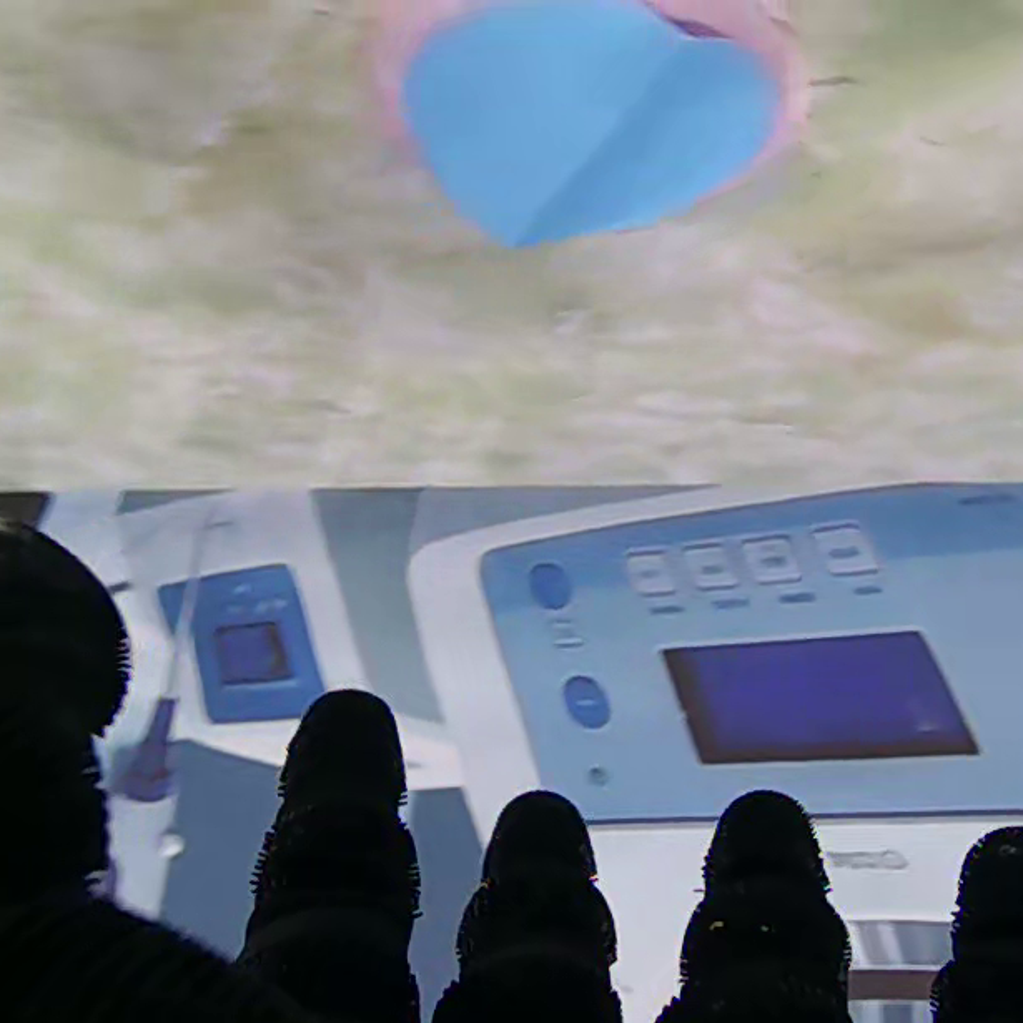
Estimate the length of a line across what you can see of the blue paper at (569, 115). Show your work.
True size ≈ 7.7 cm
Opposite edges: (419, 141), (774, 81)
Size in pixels = √((774 - 419)² + (141 - 81)²) = 360 px
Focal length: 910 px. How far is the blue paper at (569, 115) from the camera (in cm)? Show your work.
Depth = focal length · true size / size in pixels = 910 · 7.7 / 360 = 19.5 cm
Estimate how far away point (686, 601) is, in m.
0.493
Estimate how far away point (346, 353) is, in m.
0.328
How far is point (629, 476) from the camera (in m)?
0.450
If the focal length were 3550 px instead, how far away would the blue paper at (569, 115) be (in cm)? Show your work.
Depth = focal length · true size / size in pixels = 3550 · 7.7 / 360 = 75.9 cm
